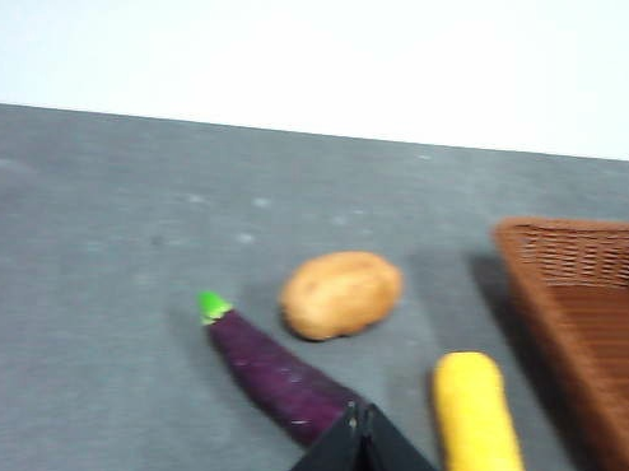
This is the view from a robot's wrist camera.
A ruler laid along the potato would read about 3.6 inches.
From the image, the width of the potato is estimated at 2.4 inches.
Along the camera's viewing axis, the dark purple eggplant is 13.5 inches out.
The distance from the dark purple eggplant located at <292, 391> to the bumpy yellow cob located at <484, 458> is 4.6 inches.
